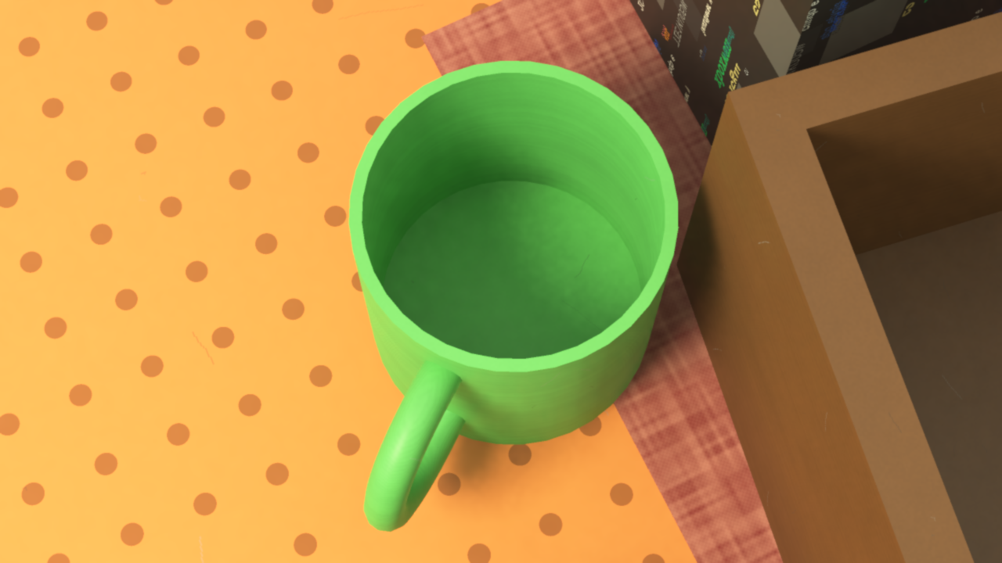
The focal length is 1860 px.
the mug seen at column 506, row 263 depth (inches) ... 20
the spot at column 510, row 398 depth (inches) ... 17
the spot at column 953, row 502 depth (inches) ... 19
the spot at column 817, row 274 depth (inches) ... 15
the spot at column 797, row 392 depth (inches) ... 16
